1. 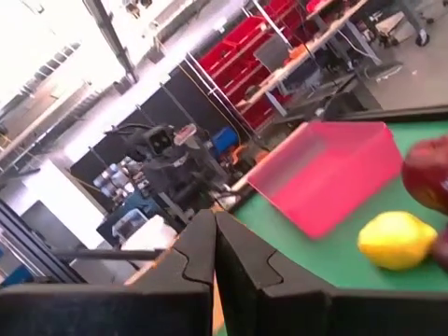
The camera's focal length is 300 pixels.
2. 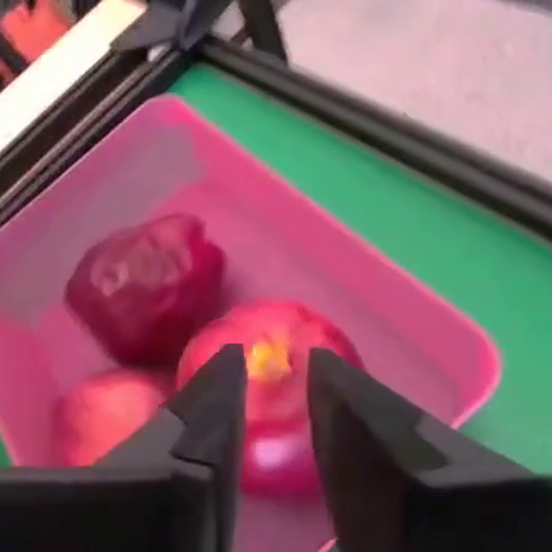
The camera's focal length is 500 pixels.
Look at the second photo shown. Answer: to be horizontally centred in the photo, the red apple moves right.
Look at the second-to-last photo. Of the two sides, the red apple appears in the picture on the right.
